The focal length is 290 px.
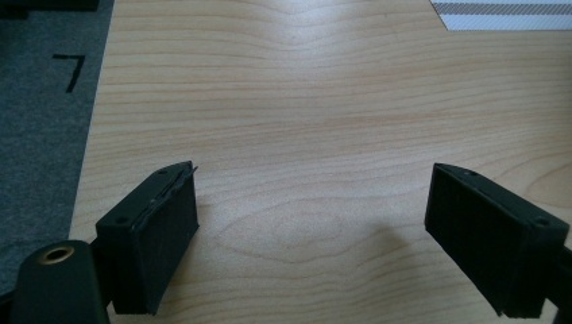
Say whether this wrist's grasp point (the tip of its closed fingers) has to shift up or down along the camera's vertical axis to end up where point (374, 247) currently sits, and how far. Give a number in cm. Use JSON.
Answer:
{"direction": "down", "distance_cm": 2.3}

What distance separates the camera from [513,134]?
137 mm

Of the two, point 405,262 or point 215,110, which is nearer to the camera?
point 405,262

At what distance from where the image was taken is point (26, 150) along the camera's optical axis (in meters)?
0.81

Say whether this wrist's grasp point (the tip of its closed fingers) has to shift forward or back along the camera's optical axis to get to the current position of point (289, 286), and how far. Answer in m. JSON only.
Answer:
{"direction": "back", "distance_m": 0.018}

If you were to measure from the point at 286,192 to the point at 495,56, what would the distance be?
14.7cm

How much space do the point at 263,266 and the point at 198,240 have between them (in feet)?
0.08

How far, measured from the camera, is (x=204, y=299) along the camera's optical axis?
0.09m

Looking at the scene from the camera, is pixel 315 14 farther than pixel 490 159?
Yes

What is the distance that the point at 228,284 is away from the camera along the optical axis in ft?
0.31

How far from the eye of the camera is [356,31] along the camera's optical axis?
16.1cm

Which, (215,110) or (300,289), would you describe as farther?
(215,110)

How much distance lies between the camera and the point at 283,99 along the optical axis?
5.23 inches

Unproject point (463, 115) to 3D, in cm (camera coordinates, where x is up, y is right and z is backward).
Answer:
(2.2, 8.5, -14.0)

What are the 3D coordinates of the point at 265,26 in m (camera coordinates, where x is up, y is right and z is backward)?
(0.072, -0.011, -0.154)

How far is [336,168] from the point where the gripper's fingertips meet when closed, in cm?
1.3

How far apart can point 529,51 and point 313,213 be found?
167 millimetres

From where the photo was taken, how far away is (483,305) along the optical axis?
10.0 cm

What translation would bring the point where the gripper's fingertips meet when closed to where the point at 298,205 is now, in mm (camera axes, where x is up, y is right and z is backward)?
(-9, -5, 4)

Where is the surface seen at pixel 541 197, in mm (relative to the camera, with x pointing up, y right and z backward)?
(-15, 108, -123)

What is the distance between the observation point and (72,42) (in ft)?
3.32

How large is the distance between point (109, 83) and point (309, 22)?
104mm

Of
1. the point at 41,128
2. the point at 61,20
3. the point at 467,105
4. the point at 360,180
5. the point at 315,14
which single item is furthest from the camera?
the point at 61,20

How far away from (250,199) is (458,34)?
0.16 meters

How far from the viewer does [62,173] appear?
0.79 metres

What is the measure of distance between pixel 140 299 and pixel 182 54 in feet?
0.37

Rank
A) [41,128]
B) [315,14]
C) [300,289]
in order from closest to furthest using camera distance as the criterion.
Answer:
1. [300,289]
2. [315,14]
3. [41,128]
